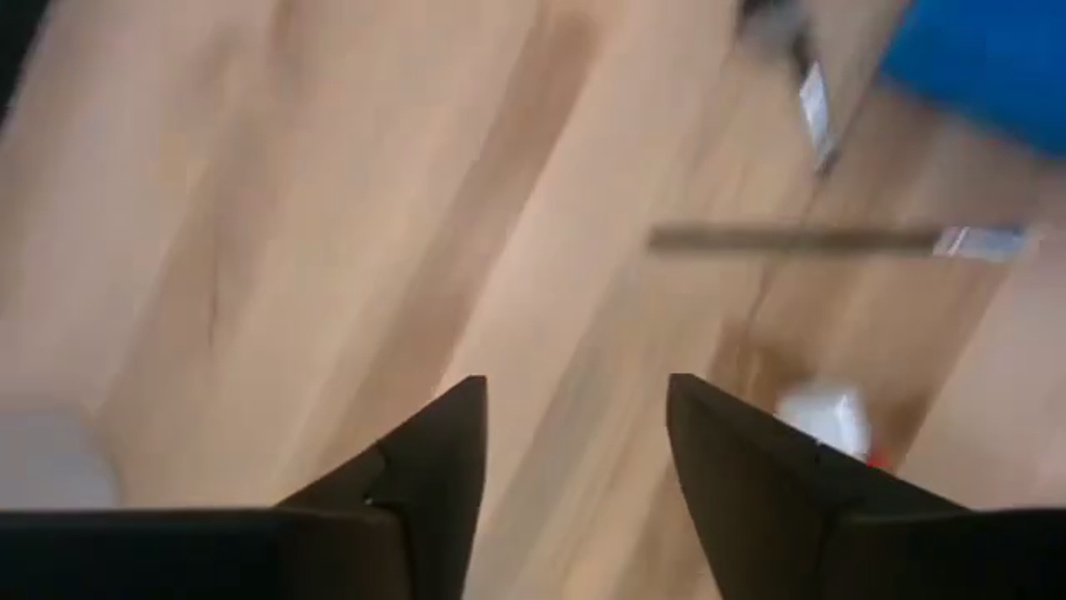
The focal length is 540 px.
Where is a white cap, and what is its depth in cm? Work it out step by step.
Location: (820, 415)
Endpoints: (790, 391), (869, 430)
Size in pixels = √((869 − 790)² + (430 − 391)²) = 88 px
Physical size ≈ 3.3 cm
Depth = focal length × physical size / size in pixels = 540 × 3.3 / 88 = 20.2 cm
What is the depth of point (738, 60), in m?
0.20
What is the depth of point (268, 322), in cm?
22.5
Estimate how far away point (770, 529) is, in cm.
7.0
